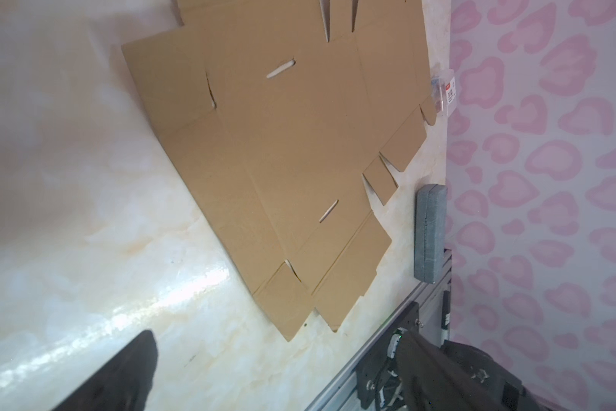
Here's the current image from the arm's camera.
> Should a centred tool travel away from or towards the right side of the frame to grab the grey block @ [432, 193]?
Towards.
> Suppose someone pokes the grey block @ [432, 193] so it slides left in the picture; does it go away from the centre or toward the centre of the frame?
Toward the centre.
